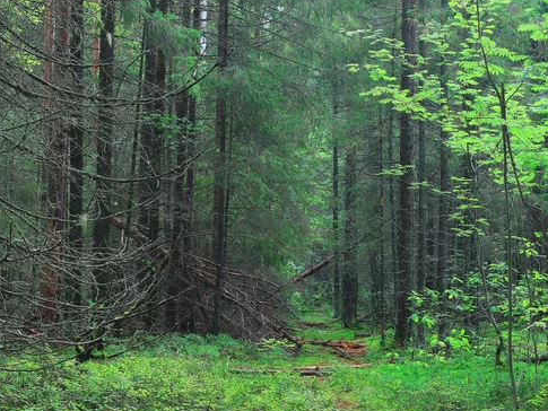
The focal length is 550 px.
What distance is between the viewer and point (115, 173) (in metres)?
15.8

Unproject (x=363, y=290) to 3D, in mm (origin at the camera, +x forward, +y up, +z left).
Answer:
(28406, -4423, -4632)

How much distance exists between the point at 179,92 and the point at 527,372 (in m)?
6.97

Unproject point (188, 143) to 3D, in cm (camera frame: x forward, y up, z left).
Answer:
(1355, 152, 212)

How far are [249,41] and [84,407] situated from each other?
11727 millimetres

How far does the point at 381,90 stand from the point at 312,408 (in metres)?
5.16

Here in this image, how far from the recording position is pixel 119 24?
44.6 ft

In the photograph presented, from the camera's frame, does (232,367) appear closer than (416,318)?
No

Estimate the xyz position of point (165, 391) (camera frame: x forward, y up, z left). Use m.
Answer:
(6.41, -2.16, 1.26)

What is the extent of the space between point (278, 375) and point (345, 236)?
11347 mm

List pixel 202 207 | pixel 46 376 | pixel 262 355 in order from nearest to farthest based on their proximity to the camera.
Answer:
pixel 46 376 → pixel 262 355 → pixel 202 207

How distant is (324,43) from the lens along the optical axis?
49.9 ft

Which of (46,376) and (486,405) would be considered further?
(486,405)

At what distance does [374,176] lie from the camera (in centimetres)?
2025

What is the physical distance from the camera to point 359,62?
52.1 feet

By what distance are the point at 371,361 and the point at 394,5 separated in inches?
438

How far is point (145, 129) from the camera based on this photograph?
45.2 feet

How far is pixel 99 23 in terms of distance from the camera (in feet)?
36.0

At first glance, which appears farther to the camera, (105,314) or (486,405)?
(486,405)

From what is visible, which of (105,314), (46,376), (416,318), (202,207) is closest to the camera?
(105,314)

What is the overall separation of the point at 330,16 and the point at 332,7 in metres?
0.25

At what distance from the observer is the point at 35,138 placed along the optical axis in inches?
215

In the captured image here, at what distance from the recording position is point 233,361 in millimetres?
11683
